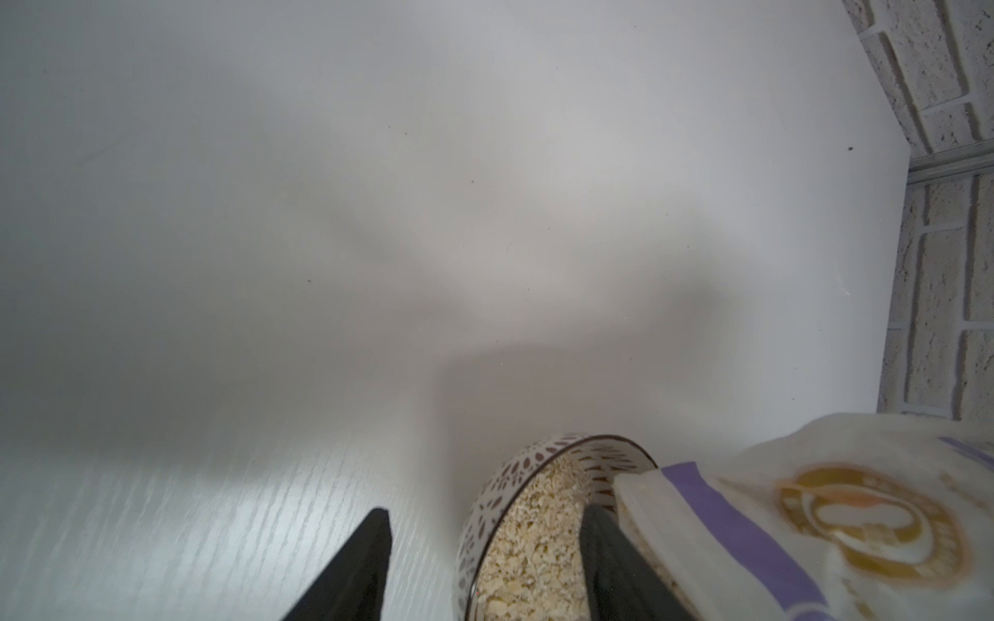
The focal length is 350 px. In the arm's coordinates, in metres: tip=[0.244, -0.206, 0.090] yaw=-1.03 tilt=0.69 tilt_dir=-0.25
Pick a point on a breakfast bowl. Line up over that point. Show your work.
Breakfast bowl: at (517, 467)
Spot straight below the gripper: (408, 434)
Error right in the image ≈ 0.031 m
Error up in the image ≈ -0.006 m
Image right, in the arm's axes = (cos(yaw), sin(yaw)) = (cos(-1.03), sin(-1.03)) = (0.515, -0.857)
Image up, in the arm's axes = (-sin(yaw), cos(yaw)) = (0.857, 0.515)
Move = error right × image right + error up × image up = 0.031 × (0.515, -0.857) + (-0.006) × (0.857, 0.515) = (0.011, -0.030) m
Goal = tip + move = (0.244, -0.206) + (0.011, -0.030) = (0.255, -0.236) m
Length of the move = √(0.011² + (-0.030)²) = 0.032 m
Lined up before the move (within 0.02 m)? 0.032 ≥ 0.02, so no
